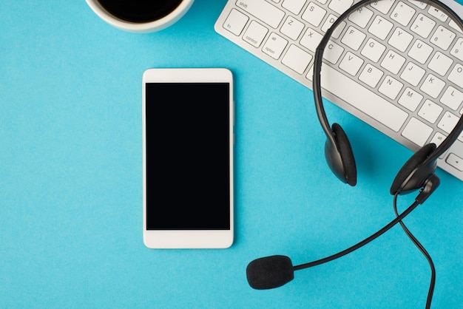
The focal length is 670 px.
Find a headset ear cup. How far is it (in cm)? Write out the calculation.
Position in the image: (345, 154)
Edges: (336, 123), (354, 185)
Apparent span = sqrt((354 - 336)**2 + (185 - 123)**2) = 65 px
Physical span ~ 4.9 cm
Distance = focal length * physical span / apparent span = 670 * 4.9 / 65 = 50.5 cm
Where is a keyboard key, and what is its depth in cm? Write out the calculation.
Position in the image: (363, 98)
Edges: (322, 73), (402, 123)
Apparent span = sqrt((402 - 322)**2 + (123 - 73)**2) = 94 px
Physical span ~ 7.7 cm
Distance = focal length * physical span / apparent span = 670 * 7.7 / 94 = 54.9 cm
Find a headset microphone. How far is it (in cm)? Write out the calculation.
Position in the image: (285, 267)
Edges: (249, 284), (438, 184)
Apparent span = sqrt((438 - 249)**2 + (284 - 184)**2) = 214 px
Physical span ~ 16.9 cm
Distance = focal length * physical span / apparent span = 670 * 16.9 / 214 = 52.9 cm
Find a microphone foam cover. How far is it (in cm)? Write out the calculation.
Position in the image: (270, 272)
Edges: (247, 277), (293, 267)
Apparent span = sqrt((293 - 247)**2 + (277 - 267)**2) = 47 px
Physical span ~ 3.7 cm
Distance = focal length * physical span / apparent span = 670 * 3.7 / 47 = 52.7 cm
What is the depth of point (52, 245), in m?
0.569
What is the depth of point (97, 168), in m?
0.566
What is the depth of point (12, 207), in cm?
57.1
